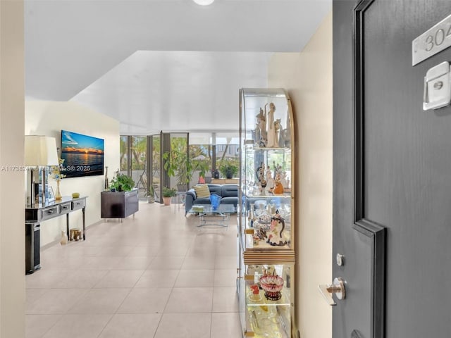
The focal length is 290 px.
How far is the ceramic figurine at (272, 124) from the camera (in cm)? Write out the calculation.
Endpoints: (271, 102), (272, 147)
Physical span ~ 35.4 cm
Span in the image = sqrt((272 - 271)**2 + (147 - 102)**2) = 45 px
Depth = focal length * physical span / span in the image = 290 * 35.4 / 45 = 228.1 cm
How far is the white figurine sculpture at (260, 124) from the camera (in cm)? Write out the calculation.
Endpoints: (261, 107), (261, 146)
Physical span ~ 31.3 cm
Span in the image = 146 - 107 = 39 px
Depth = focal length * physical span / span in the image = 290 * 31.3 / 39 = 232.7 cm
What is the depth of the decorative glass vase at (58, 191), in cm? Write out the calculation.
Endpoints: (58, 179), (58, 200)
Physical span ~ 33.7 cm
Span in the image = 200 - 179 = 21 px
Depth = focal length * physical span / span in the image = 290 * 33.7 / 21 = 465.4 cm
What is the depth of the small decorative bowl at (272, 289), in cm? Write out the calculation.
Endpoints: (271, 274), (271, 300)
Physical span ~ 20.6 cm
Span in the image = 300 - 274 = 26 px
Depth = focal length * physical span / span in the image = 290 * 20.6 / 26 = 229.8 cm
